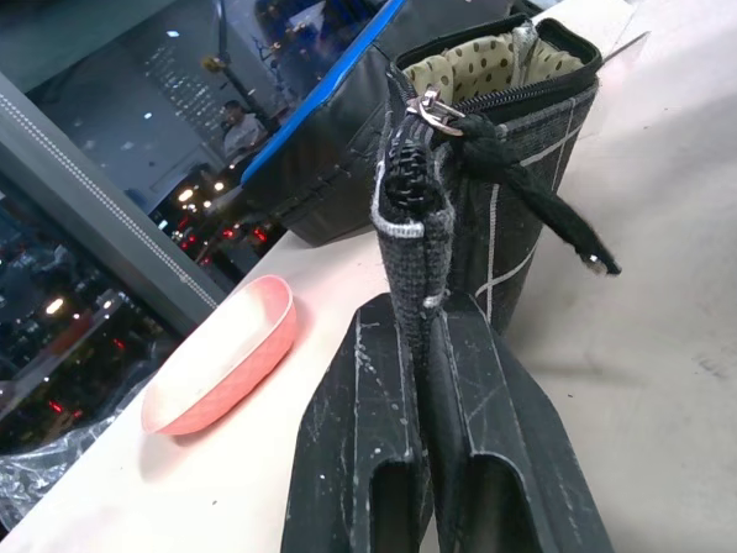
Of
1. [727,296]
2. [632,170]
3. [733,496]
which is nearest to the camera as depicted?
[733,496]

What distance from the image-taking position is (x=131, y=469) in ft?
1.24

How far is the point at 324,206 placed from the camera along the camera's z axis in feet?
1.47

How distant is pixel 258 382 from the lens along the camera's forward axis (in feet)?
1.14

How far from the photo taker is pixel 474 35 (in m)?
0.17

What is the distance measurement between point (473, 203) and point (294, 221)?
405 mm

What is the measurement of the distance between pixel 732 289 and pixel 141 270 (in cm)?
76.2

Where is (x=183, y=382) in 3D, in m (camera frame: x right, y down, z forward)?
(-0.152, 0.087, 0.398)

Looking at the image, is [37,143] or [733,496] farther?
[37,143]

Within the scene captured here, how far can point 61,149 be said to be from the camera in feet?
2.19

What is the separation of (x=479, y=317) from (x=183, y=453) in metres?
0.33

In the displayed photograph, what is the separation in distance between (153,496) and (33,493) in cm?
50.5

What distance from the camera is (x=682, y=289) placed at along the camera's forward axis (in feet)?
0.58

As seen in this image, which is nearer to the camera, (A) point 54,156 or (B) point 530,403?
(B) point 530,403

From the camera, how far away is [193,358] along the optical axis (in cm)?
41.4

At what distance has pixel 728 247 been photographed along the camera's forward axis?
178mm

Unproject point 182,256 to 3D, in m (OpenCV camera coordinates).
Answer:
(-0.297, -0.032, 0.777)

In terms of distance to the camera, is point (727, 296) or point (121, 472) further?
point (121, 472)

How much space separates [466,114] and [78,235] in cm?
78.5

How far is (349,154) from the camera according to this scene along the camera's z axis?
39.0 centimetres

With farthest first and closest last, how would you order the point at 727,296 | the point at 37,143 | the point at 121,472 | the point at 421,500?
the point at 37,143 → the point at 121,472 → the point at 727,296 → the point at 421,500

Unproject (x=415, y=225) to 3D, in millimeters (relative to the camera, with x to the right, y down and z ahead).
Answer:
(7, -7, 70)

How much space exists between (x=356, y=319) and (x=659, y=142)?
252 mm
